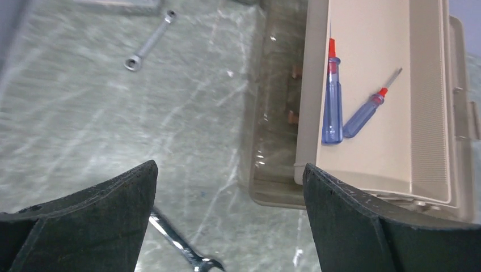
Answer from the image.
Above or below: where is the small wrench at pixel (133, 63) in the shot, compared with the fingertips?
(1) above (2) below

(1)

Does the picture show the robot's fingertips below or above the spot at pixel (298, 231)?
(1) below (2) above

(2)

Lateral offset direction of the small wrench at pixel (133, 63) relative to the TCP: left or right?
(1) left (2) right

(1)

